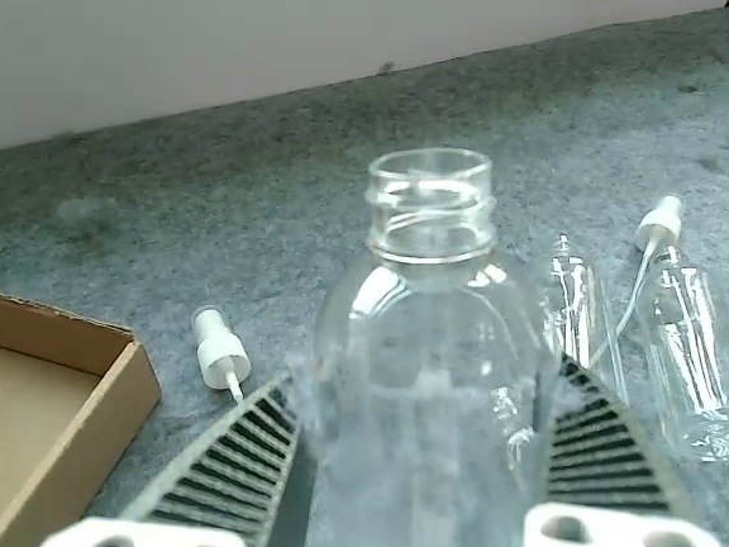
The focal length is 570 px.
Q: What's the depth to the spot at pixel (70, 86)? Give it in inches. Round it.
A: Depth: 17 in.
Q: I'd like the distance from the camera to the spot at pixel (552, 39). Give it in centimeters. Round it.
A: 54 cm from the camera.
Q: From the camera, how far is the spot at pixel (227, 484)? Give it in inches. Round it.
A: The camera is 4 in from the spot at pixel (227, 484).
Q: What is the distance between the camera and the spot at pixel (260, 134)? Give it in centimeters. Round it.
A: Looks like 44 cm.
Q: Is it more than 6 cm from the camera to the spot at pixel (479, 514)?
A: Yes
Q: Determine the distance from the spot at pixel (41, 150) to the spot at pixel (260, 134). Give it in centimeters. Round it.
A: Close to 16 cm.
